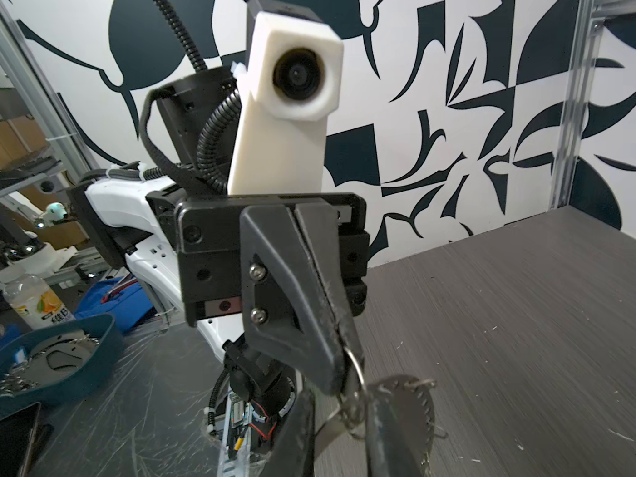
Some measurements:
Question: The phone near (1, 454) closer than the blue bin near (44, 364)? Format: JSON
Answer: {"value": true}

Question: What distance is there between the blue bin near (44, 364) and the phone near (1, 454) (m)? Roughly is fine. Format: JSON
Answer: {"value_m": 0.17}

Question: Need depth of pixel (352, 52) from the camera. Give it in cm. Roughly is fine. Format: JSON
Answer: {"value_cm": 56}

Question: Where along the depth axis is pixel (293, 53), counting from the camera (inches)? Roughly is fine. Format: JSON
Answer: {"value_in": 5}

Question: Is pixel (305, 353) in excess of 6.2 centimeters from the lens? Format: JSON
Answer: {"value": true}

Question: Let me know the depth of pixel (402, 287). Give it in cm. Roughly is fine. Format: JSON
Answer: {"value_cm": 63}

